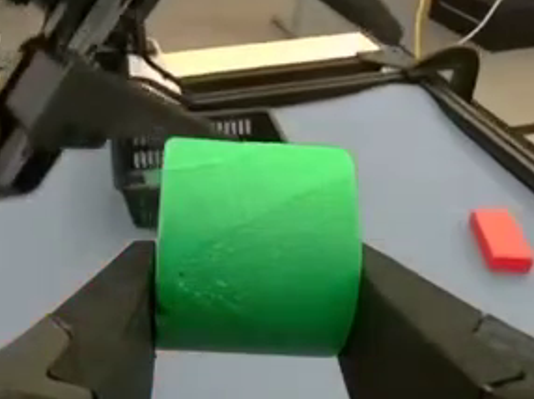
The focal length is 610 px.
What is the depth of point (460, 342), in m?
0.067
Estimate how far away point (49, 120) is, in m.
0.171
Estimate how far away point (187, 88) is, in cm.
68.5
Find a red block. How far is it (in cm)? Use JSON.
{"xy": [497, 230], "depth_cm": 46.8}
